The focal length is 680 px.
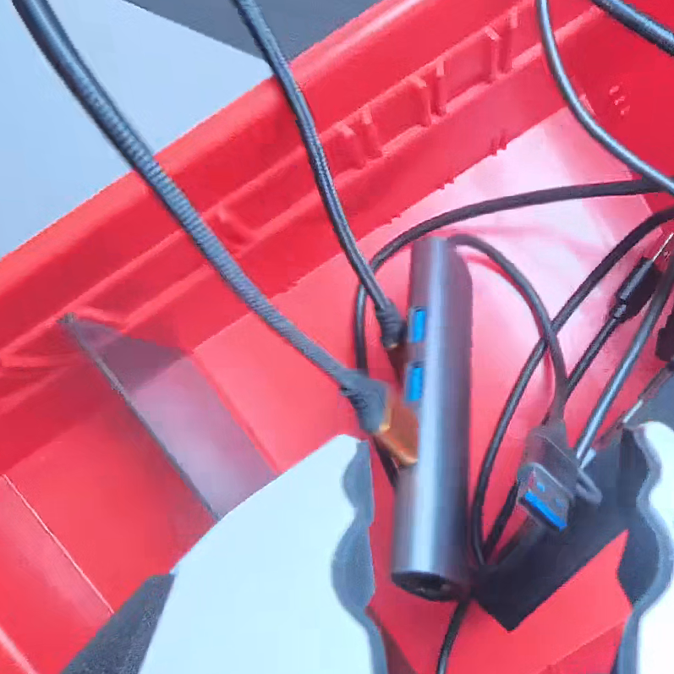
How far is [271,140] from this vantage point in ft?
0.63

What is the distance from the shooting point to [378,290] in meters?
0.19

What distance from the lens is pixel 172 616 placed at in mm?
87

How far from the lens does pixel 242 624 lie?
8.3 centimetres

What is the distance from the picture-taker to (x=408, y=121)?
217 mm

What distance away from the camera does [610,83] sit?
0.24 m

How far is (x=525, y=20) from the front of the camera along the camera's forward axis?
0.650ft

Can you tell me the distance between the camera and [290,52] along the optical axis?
28.6cm

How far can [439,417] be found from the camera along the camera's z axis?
18.9 centimetres
